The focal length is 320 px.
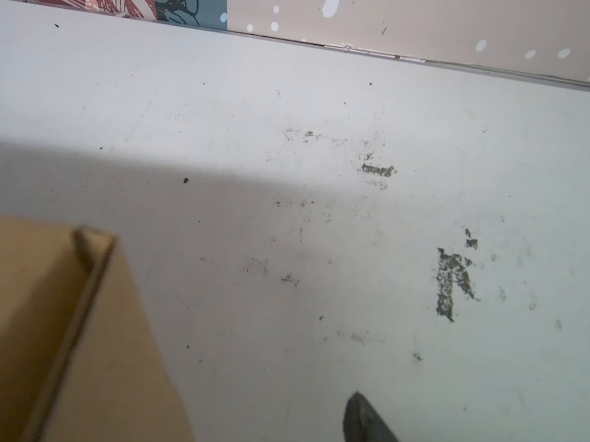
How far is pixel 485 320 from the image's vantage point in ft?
0.70

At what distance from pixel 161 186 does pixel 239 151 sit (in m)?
0.07

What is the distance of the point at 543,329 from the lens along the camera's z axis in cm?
21.5

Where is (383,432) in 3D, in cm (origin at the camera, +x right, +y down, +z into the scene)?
(2.0, 4.7, 7.8)

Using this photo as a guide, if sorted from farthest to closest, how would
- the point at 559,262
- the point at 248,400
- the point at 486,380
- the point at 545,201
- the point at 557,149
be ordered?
the point at 557,149
the point at 545,201
the point at 559,262
the point at 486,380
the point at 248,400

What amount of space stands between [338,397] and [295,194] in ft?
0.42

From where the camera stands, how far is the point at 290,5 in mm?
353

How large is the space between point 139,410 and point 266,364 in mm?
119

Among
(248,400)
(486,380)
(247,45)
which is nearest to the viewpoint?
(248,400)

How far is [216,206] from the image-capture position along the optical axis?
0.757 ft

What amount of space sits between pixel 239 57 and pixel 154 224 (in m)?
0.19

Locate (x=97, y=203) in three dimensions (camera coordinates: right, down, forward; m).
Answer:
(-0.144, -0.012, 0.220)

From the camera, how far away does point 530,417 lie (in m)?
0.19

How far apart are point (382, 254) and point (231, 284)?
104mm

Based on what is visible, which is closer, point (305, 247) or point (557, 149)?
point (305, 247)

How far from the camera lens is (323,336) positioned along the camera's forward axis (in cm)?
19.4

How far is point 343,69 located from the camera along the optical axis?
32.6cm

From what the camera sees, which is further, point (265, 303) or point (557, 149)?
point (557, 149)

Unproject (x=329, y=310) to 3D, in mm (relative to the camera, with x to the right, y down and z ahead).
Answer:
(20, 52, 203)

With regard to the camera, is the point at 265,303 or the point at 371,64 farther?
the point at 371,64

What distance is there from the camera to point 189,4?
361mm

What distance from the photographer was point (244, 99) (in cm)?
29.1

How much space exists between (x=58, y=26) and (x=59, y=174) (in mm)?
199
